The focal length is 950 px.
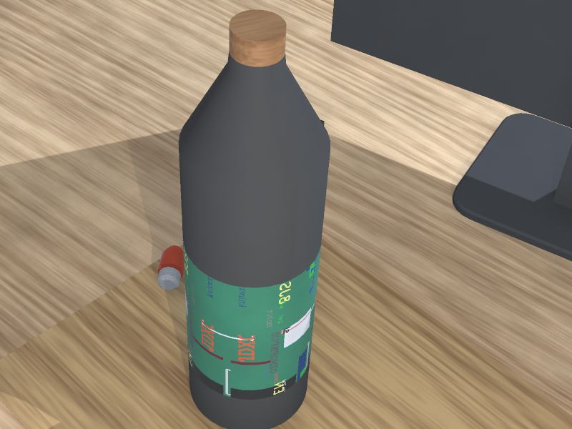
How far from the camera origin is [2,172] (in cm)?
86.5

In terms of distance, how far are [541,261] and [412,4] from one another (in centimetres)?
25.2

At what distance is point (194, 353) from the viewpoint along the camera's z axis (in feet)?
2.13

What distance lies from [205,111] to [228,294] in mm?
120

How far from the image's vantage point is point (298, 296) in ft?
1.95

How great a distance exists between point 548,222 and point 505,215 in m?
0.04

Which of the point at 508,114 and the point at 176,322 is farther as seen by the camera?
the point at 508,114

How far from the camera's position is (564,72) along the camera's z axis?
31.53 inches

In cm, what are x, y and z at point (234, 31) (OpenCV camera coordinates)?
(-2.7, -9.4, 48.8)

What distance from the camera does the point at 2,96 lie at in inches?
37.27

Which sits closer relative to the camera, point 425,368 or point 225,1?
point 425,368

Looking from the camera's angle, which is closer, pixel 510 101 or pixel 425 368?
pixel 425 368

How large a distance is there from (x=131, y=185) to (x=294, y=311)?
311mm

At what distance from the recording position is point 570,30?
77.5 centimetres

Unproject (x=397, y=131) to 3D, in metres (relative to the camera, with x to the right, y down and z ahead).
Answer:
(0.111, -0.082, 0.934)

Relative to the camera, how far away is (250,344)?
60.7cm

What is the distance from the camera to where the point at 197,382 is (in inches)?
26.23
